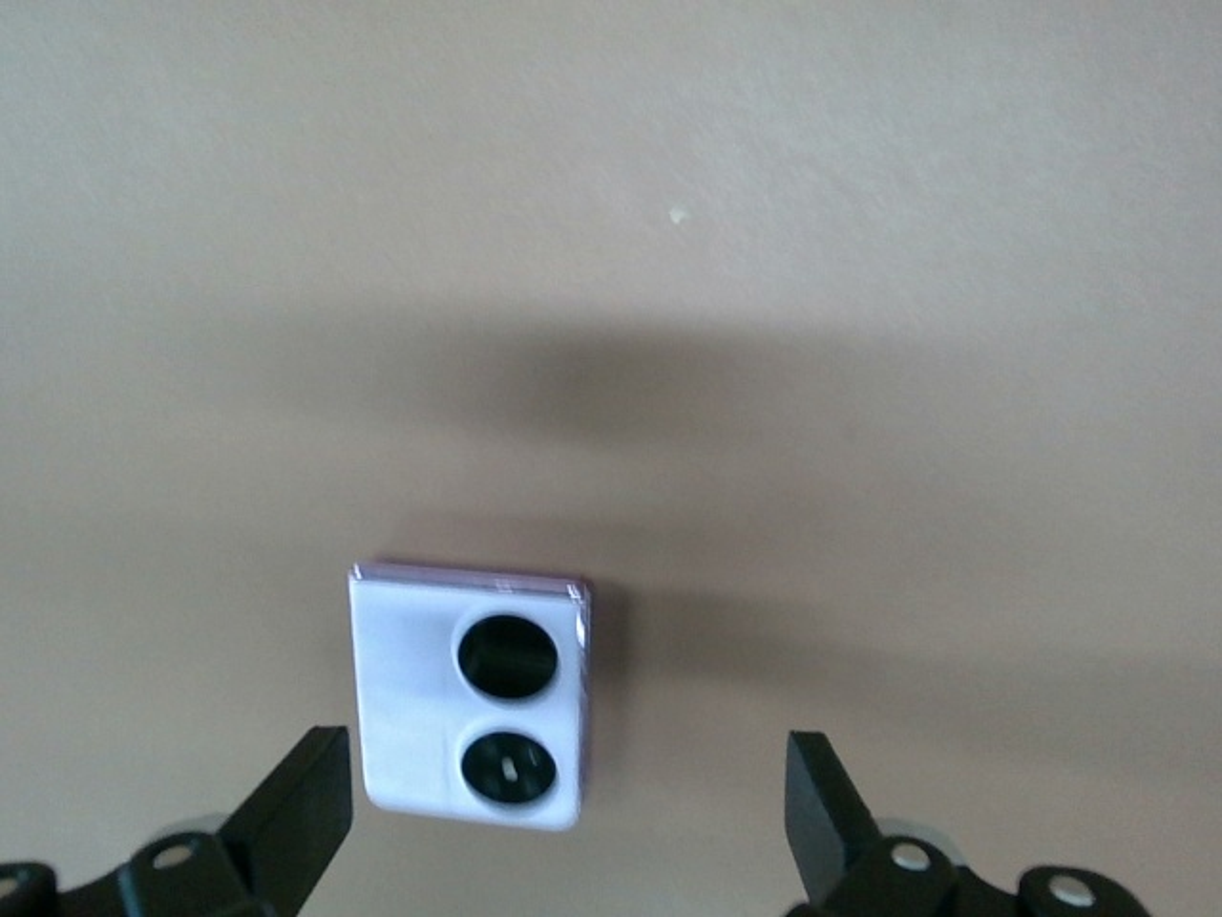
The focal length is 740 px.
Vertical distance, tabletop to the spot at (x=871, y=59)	0 mm
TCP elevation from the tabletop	71 mm
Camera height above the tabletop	211 mm
